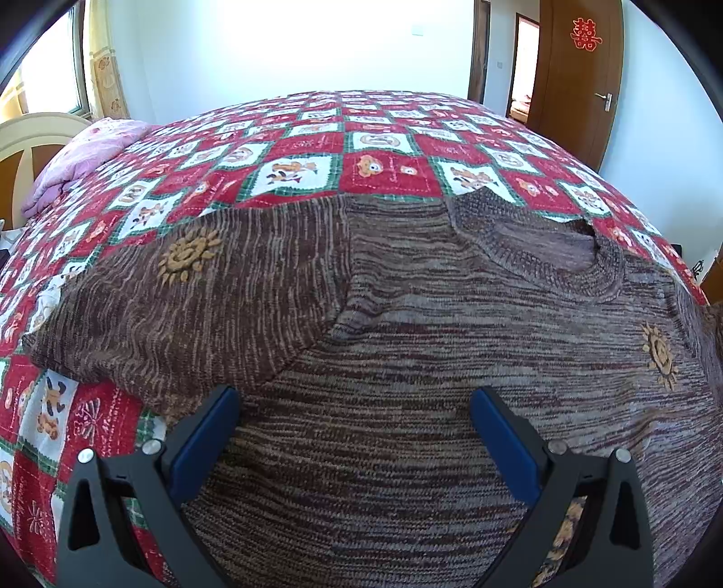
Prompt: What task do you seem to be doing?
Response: Probably folding or arranging clothing

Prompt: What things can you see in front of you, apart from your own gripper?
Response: Sweater, bed with bedspread, pillow, curtain, window, door

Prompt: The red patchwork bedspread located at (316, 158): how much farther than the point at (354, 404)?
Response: 164 millimeters more distance.

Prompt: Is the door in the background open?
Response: Yes, the door in the background is open.

